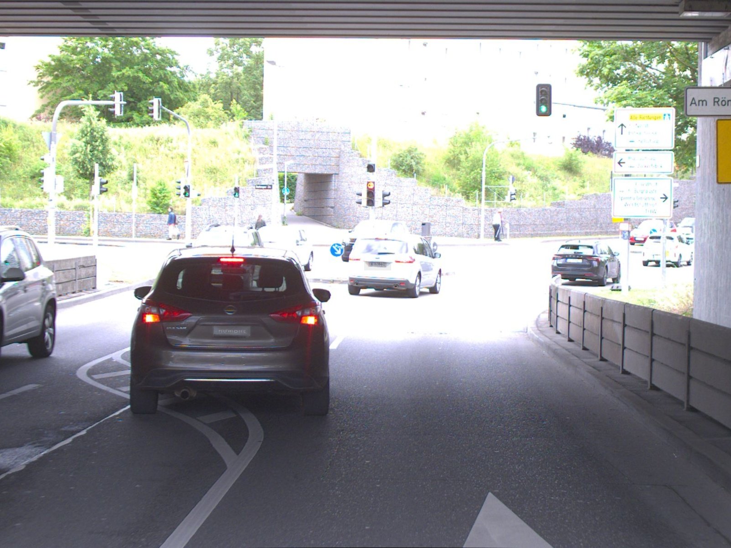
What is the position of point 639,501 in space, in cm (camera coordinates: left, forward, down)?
(-169, 968, 140)

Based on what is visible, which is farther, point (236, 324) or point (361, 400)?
point (361, 400)

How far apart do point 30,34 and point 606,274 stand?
91.3 feet

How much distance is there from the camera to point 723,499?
32.2ft

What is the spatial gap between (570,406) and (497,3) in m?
8.10

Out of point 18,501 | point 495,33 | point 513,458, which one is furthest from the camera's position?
point 495,33

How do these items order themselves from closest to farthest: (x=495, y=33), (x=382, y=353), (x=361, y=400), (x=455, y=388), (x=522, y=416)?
(x=522, y=416), (x=361, y=400), (x=455, y=388), (x=382, y=353), (x=495, y=33)

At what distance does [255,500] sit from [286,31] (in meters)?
16.5

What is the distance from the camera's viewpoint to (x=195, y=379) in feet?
42.3

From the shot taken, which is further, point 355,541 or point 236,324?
point 236,324

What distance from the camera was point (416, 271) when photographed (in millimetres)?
39813

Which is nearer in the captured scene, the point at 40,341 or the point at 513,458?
the point at 513,458

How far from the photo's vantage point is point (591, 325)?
23.2 metres

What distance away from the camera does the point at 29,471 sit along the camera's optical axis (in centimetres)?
1046

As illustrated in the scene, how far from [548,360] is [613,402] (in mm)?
6223

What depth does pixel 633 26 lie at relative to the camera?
24022 mm

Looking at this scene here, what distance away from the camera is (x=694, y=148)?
4492 centimetres

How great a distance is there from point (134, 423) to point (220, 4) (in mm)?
10312

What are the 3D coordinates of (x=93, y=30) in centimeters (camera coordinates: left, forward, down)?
(439, 2526, -390)

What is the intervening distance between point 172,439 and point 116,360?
7.71 metres

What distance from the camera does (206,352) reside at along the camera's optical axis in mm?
12948

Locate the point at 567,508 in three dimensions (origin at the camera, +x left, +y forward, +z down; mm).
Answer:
(-1208, 9384, 1400)

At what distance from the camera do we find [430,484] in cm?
1041
